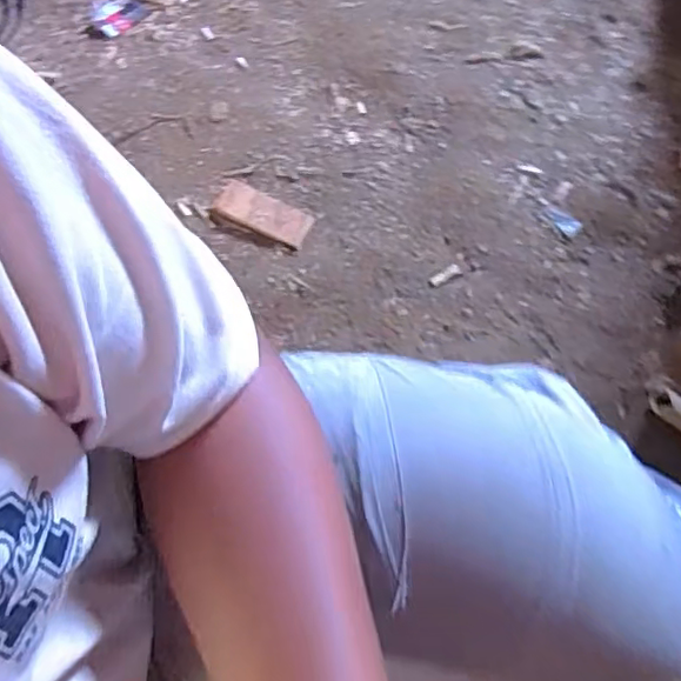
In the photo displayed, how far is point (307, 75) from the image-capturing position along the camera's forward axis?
1.01 meters

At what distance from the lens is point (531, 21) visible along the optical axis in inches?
39.72

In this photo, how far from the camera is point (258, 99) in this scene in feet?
3.28

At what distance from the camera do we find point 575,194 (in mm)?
916

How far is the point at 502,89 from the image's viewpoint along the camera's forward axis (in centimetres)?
97.5

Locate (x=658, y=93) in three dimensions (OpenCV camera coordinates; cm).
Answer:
(45.8, -36.6, 95.3)

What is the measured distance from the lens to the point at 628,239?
889 mm

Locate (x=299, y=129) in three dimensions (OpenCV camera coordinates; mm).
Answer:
(-64, -333, 989)

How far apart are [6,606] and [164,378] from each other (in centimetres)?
9.7

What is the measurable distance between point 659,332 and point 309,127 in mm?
543

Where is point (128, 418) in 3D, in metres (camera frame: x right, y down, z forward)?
(-0.096, 0.031, 0.309)

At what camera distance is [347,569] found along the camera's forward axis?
0.35 metres

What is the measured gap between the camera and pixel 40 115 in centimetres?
21.9

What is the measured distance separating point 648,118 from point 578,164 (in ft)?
0.43

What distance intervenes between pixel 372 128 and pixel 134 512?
2.394 ft

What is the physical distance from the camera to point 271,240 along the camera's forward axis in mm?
935
